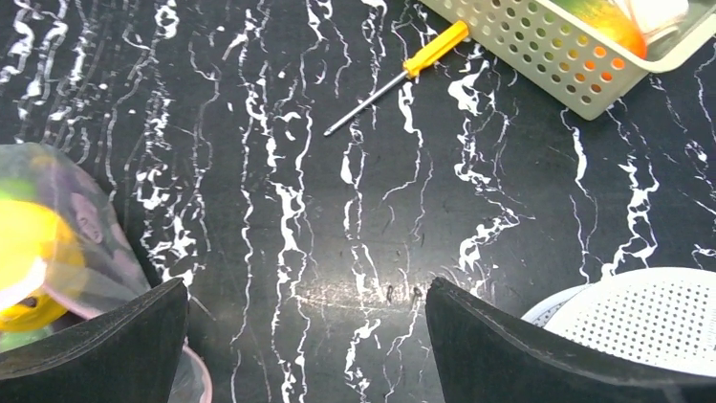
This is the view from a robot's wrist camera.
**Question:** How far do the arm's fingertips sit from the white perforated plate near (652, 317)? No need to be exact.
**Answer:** Straight-line range from the fingertips to the white perforated plate near (652, 317): 24 cm.

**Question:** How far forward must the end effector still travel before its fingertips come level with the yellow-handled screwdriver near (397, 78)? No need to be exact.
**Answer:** Depth-wise, along the approach, the yellow-handled screwdriver near (397, 78) lies in front of the fingers by 28 cm.

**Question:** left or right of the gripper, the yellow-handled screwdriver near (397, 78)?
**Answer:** The side of the gripper that the yellow-handled screwdriver near (397, 78) is on is the right.

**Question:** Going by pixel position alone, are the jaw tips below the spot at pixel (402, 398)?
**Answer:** No.

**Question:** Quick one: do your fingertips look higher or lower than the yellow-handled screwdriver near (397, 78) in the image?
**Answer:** In the image, the fingertips appear lower than the yellow-handled screwdriver near (397, 78).

